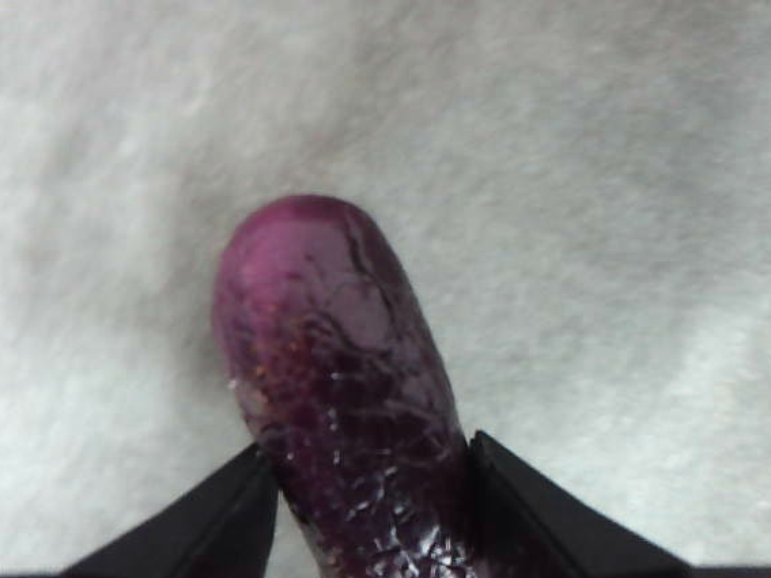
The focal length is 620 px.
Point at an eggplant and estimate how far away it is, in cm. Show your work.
Location: (347, 434)
Edges: (275, 473), (452, 400)
Size in pixels = √((452 − 275)² + (473 − 400)²) = 191 px
Actual size ≈ 3.6 cm
Depth = focal length × actual size / size in pixels = 620 × 3.6 / 191 = 11.7 cm
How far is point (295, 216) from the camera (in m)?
0.109
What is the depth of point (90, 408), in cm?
15.1
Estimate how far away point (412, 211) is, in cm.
14.8
